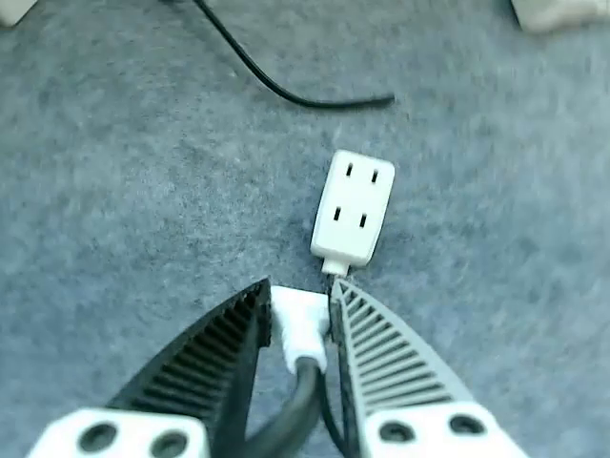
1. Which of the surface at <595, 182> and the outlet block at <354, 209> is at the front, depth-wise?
It looks like the outlet block at <354, 209> is nearer.
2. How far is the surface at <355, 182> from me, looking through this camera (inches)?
Depth: 7.8in.
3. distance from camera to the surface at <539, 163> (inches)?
Around 9.3in.
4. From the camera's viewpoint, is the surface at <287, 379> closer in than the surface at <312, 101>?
yes
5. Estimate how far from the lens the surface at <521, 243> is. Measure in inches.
8.8in from the camera.
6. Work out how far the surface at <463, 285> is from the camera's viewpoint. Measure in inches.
About 8.5in from the camera.
